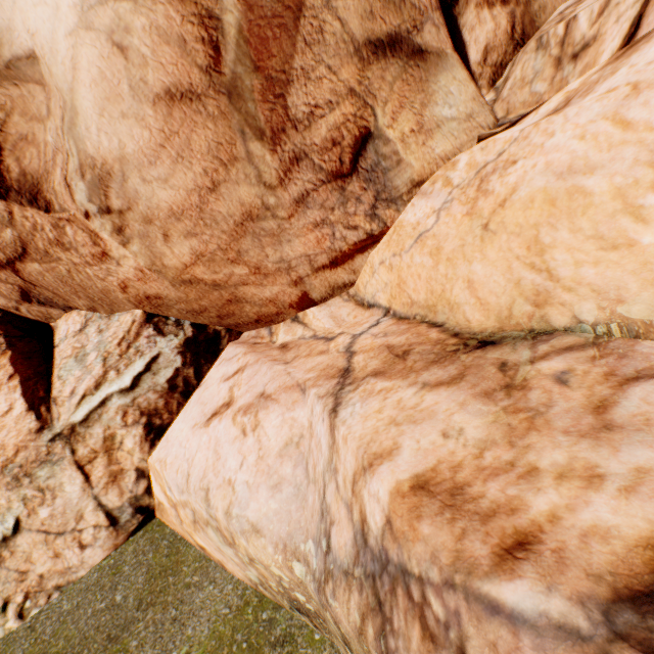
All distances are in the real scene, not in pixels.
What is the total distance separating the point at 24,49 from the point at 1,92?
82cm

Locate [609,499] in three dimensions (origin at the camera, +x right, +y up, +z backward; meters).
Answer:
(1.51, -0.92, -1.75)

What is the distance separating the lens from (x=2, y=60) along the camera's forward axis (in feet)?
16.6

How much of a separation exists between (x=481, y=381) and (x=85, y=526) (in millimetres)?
7357

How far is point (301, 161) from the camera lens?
5.47 metres

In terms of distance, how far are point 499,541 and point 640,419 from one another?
3.93 feet

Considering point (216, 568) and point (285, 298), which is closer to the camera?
point (216, 568)

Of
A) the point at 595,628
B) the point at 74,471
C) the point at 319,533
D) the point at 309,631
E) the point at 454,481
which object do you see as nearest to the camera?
the point at 595,628

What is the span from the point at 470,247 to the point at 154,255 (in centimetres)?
535

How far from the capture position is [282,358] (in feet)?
21.0

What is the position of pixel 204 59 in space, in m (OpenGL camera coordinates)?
(-1.74, 3.80, -4.65)

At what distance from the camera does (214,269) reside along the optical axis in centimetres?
630

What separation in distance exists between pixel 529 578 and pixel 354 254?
5.74 metres

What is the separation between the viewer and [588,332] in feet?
10.8

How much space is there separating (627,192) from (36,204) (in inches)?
326

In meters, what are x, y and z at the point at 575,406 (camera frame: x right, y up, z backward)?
(1.81, -0.58, -2.38)

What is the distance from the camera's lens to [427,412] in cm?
314

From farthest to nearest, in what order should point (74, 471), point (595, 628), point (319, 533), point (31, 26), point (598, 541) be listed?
point (74, 471), point (31, 26), point (319, 533), point (598, 541), point (595, 628)

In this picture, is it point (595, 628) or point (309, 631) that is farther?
point (309, 631)

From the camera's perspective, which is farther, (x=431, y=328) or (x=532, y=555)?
(x=431, y=328)

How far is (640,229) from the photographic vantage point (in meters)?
3.11

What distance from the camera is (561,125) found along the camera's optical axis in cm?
392

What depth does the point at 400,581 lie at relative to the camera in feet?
7.05
